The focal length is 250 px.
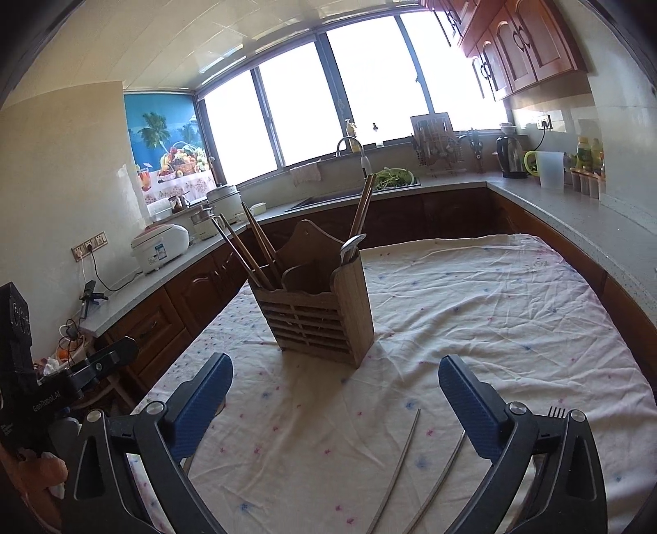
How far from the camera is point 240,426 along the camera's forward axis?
0.269 metres

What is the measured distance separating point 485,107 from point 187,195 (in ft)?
8.295

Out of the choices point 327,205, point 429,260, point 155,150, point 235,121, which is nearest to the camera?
point 429,260

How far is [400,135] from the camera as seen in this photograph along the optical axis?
1634mm

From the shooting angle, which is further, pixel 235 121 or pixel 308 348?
pixel 235 121

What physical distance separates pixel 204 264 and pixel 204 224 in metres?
0.426

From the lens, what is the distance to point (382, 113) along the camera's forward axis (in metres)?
1.601

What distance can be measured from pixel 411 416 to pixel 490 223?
121.1 cm

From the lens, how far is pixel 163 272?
104.6cm

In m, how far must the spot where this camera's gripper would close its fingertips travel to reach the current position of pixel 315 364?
0.236

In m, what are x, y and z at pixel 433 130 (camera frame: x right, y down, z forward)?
(0.615, -0.937, 1.280)

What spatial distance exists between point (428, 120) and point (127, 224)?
6.700 ft

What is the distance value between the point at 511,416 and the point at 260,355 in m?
0.394

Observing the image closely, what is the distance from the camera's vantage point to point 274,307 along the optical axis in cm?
34.4

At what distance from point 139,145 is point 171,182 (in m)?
0.451

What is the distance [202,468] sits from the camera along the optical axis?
0.212 metres

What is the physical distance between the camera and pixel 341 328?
29.9cm

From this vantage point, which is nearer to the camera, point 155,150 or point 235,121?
point 155,150

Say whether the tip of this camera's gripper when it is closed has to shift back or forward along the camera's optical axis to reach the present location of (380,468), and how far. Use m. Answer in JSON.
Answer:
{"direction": "forward", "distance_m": 0.061}

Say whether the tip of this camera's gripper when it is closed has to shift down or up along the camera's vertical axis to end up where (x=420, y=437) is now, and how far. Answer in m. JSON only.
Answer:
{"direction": "down", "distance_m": 0.119}

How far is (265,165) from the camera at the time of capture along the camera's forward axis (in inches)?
81.88

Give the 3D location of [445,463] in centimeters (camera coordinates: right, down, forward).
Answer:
(10.4, 16.8, 17.3)

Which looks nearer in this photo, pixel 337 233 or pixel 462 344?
pixel 462 344

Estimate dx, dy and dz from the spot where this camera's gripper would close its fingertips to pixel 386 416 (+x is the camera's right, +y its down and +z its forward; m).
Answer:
(0.057, 0.110, 0.116)

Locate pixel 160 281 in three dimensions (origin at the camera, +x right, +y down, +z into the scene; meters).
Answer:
(-0.778, -0.004, 0.943)

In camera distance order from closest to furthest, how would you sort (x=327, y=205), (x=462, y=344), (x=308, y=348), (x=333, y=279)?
(x=333, y=279), (x=462, y=344), (x=308, y=348), (x=327, y=205)

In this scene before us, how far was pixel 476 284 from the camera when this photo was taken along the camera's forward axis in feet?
1.335
